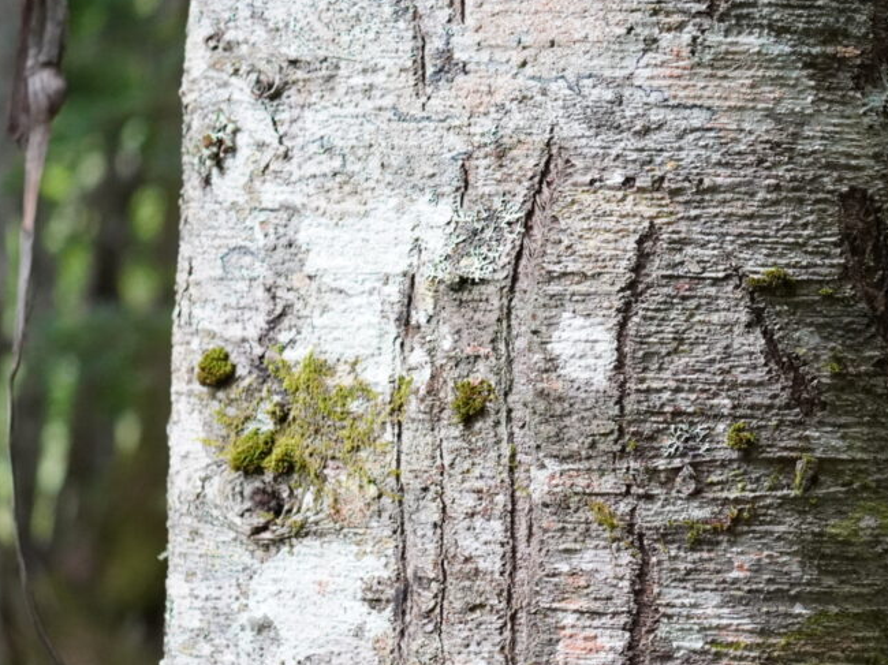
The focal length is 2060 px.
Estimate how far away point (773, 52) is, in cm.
72.2
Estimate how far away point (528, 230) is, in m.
0.721
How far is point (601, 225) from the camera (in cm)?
71.6
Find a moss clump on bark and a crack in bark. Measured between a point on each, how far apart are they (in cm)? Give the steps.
Moss clump on bark: pixel (305, 423), depth ≈ 74.5 cm
Crack in bark: pixel (512, 374), depth ≈ 72.0 cm
Difference across the image ≈ 7.9 cm
Depth difference = 74.5 - 72.0 = 2.5 cm
Total distance = √(difference across the image² + depth difference²) = √(7.9² + 2.5²) = 8.3 cm
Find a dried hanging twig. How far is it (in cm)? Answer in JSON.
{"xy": [34, 141], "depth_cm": 88.1}
